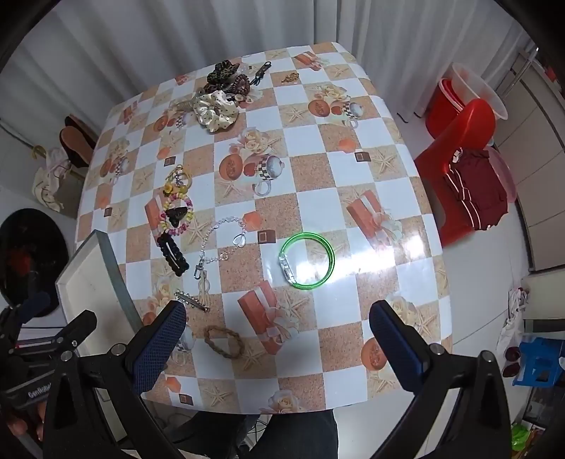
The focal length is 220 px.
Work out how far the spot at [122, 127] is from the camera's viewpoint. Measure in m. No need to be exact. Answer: 0.42
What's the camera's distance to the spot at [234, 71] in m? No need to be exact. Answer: 0.35
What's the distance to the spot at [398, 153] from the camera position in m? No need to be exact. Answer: 0.31
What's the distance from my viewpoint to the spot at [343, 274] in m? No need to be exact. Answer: 0.29
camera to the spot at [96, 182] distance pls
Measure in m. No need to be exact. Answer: 0.38
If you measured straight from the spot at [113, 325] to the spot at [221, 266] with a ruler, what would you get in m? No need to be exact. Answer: 0.26
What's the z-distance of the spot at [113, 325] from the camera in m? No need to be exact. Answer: 0.30
